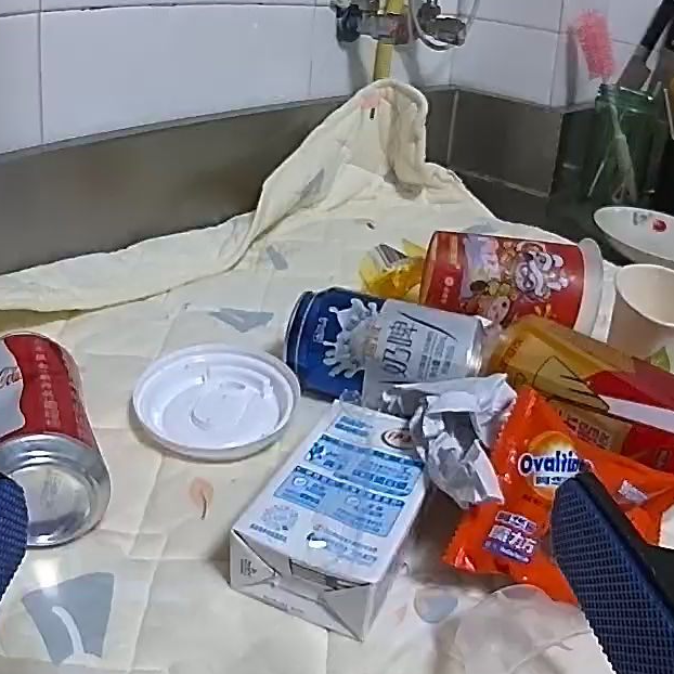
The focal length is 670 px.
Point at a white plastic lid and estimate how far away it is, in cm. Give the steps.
Location: (216, 400)
Endpoints: (134, 385), (288, 421)
Span in the image = √((288 − 134)² + (421 − 385)²) = 158 px
True span ≈ 9.3 cm
Distance = focal length × true span / span in the image = 670 × 9.3 / 158 = 39.4 cm
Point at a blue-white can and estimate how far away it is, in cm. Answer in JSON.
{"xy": [381, 340], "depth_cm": 37.2}
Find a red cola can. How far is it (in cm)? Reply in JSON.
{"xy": [37, 432], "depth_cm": 26.2}
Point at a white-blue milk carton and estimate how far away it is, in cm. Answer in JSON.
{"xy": [333, 514], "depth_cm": 26.6}
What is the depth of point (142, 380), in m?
0.389
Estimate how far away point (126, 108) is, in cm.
54.9
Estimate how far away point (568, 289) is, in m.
0.417
